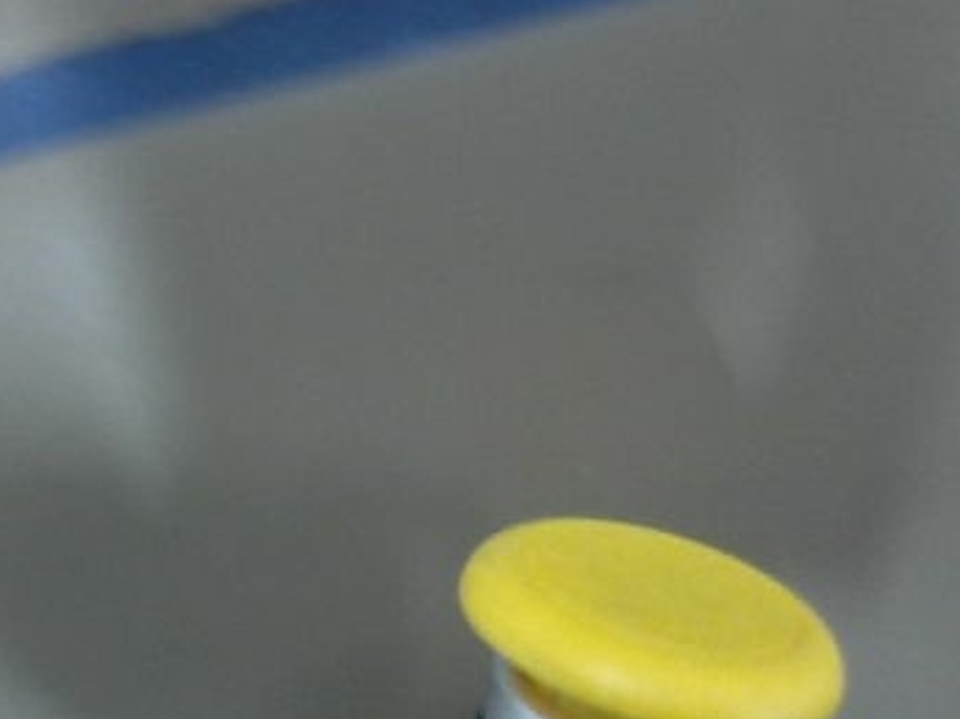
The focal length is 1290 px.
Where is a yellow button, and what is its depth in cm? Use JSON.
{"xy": [642, 637], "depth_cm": 13.5}
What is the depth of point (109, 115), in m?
0.15
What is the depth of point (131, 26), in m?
0.15
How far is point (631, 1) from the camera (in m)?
0.15
